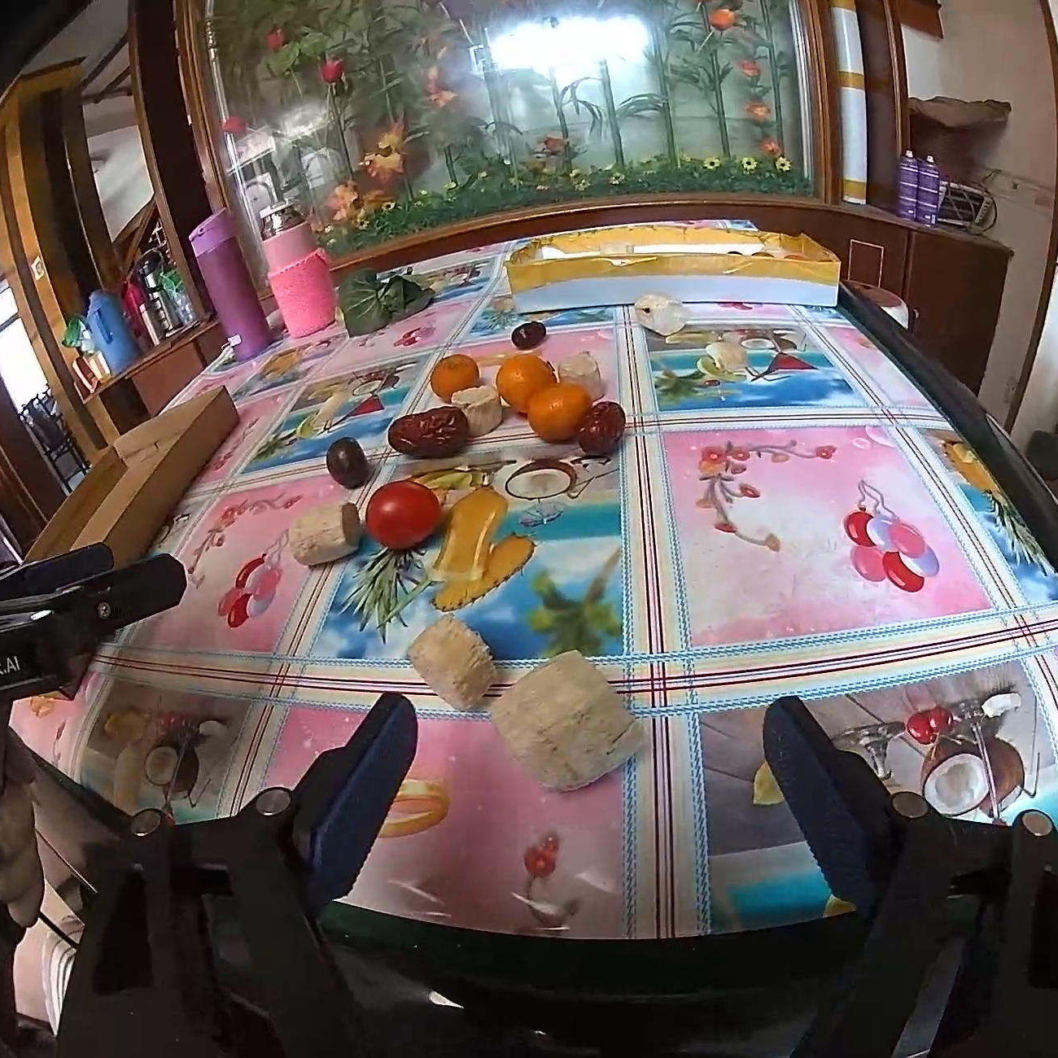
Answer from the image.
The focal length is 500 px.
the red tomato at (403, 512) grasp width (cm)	3
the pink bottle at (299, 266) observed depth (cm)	45
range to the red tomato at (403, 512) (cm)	20
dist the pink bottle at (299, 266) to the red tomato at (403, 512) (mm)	502
